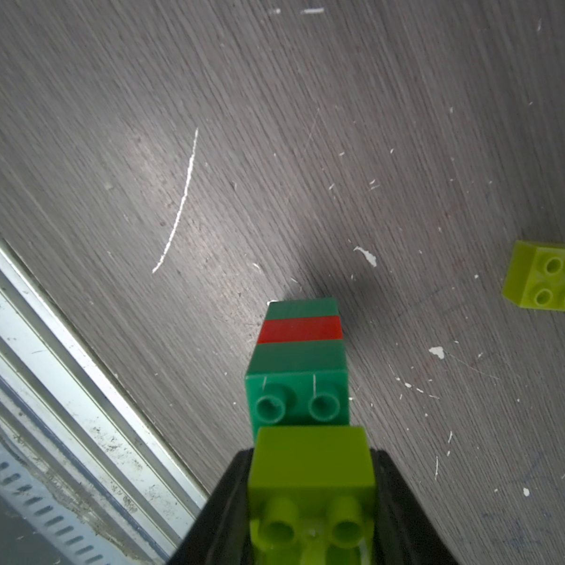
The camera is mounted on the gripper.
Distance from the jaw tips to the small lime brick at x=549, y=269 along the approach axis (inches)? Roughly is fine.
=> It's 3 in.
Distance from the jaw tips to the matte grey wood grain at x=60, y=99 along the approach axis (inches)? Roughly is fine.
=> It's 5 in.
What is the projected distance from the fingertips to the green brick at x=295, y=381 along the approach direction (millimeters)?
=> Something like 11 mm.
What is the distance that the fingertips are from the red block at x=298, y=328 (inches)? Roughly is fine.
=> Roughly 2 in.
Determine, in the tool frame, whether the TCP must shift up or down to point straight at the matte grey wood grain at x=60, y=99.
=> Shift up.
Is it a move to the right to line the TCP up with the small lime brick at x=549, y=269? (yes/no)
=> yes
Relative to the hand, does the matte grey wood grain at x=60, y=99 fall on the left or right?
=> Easy: left.
